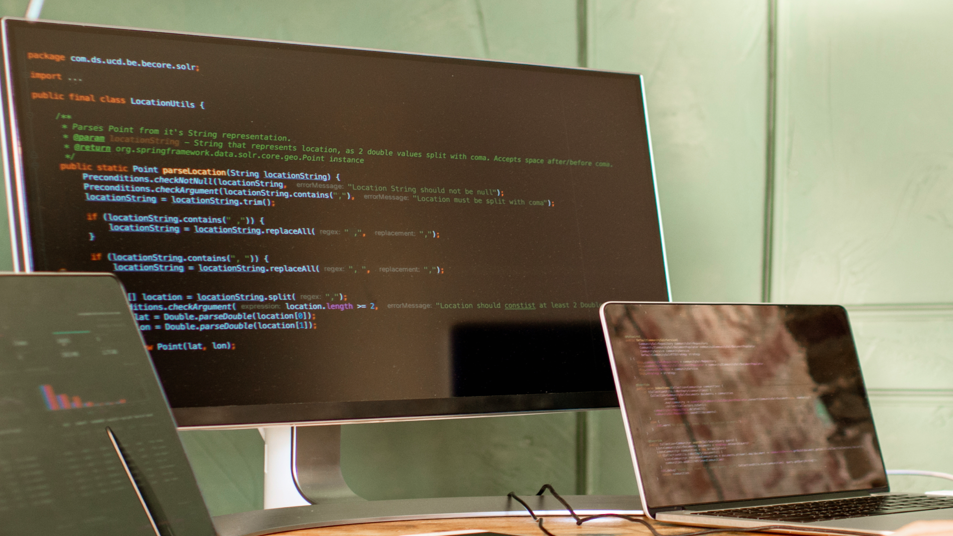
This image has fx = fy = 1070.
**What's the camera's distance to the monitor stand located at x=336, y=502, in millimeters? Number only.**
1054

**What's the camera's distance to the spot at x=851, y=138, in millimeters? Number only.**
1389

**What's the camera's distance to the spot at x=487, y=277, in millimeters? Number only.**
1083

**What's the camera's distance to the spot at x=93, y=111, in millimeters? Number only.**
958

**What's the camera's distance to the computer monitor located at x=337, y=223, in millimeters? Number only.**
1029

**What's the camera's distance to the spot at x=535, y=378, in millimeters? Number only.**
1093

